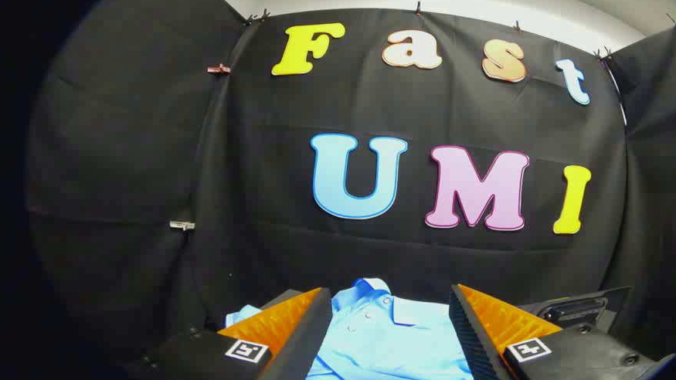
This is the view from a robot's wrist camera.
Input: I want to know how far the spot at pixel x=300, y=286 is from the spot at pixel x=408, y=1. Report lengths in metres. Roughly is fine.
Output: 1.48 m.
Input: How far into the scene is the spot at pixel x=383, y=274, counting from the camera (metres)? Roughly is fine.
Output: 0.82 m.
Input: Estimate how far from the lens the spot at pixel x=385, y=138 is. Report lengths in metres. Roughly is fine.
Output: 0.82 m.
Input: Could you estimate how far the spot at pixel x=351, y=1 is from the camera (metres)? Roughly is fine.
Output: 0.84 m.
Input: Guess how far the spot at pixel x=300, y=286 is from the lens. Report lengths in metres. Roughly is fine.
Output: 0.90 m.
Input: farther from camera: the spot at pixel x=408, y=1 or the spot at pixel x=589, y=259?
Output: The spot at pixel x=408, y=1.
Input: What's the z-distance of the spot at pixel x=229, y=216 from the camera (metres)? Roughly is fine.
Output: 0.95 m.
